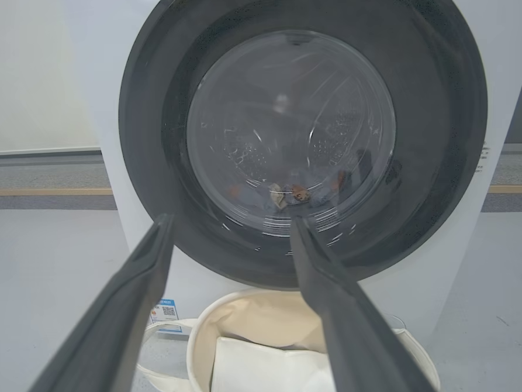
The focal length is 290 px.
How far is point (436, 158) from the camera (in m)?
0.371
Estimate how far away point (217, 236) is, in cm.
49.1
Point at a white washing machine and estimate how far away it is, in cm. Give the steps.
Location: (315, 103)
Edges: (106, 164), (495, 164)
Span in pixels = 495 − 106 = 389 px
Real span ≈ 59.3 cm
Depth = focal length × real span / span in pixels = 290 × 59.3 / 389 = 44.2 cm
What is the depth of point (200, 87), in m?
0.412
